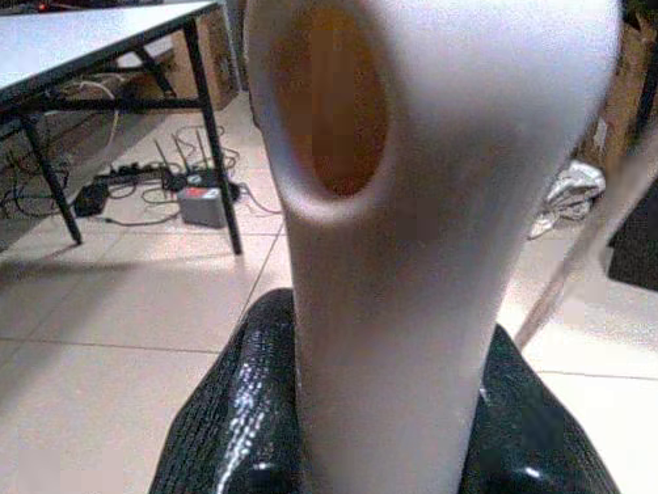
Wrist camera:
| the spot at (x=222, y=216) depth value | 145.4 cm |
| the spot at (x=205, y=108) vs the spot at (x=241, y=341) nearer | the spot at (x=241, y=341) |
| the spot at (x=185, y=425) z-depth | 6.0 cm |
